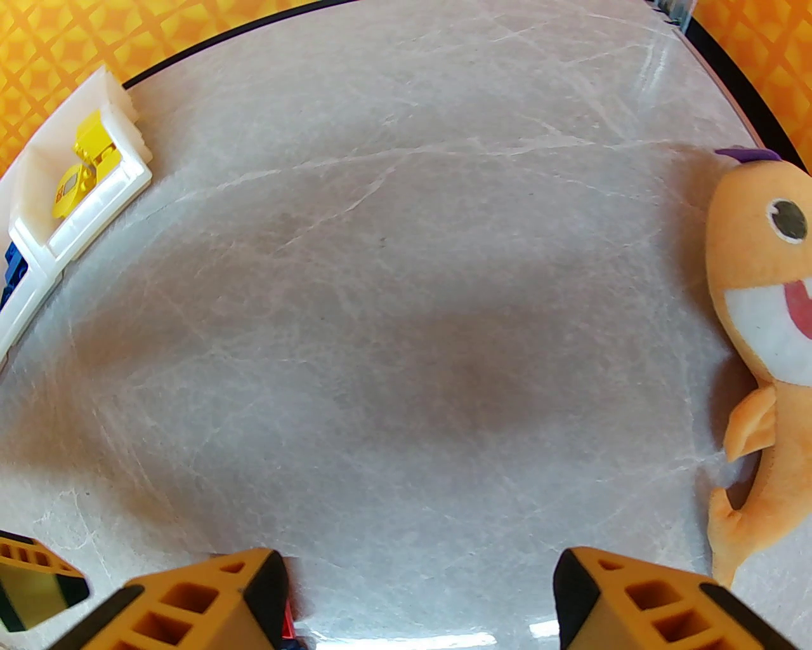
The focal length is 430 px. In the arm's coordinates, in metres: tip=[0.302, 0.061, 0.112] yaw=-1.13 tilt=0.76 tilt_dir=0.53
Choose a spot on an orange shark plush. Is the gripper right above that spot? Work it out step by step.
Orange shark plush: at (759, 238)
Where the gripper would land: (435, 512)
Error right in the image ~ 0.156 m
Error up in the image ~ 0.106 m
Image right, in the arm's axes = (cos(yaw), sin(yaw)) = (cos(-1.13), sin(-1.13)) = (0.427, -0.904)
Image up, in the arm's axes = (-sin(yaw), cos(yaw)) = (0.904, 0.427)
Move = error right * image right + error up * image up = 0.156 * (0.427, -0.904) + 0.106 * (0.904, 0.427) = (0.162, -0.096) m
New position = tip + move = (0.302, 0.061) + (0.162, -0.096) = (0.464, -0.035) m
Length of the move = sqrt(0.162**2 + (-0.096)**2) = 0.188 m
Lined up (within 0.02 m)? 0.188 >= 0.02, so no
